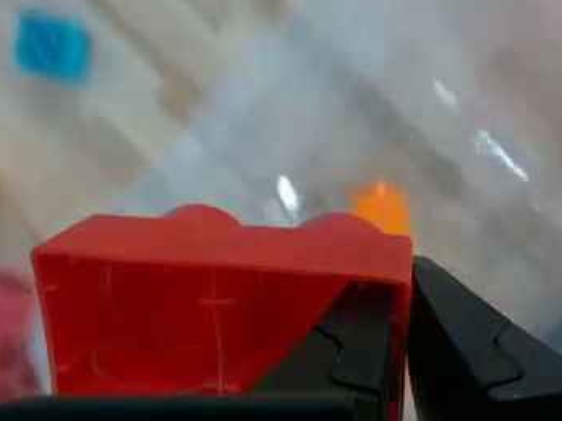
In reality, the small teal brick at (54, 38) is 4.0 cm wide.
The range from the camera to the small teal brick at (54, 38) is 30.2 cm.
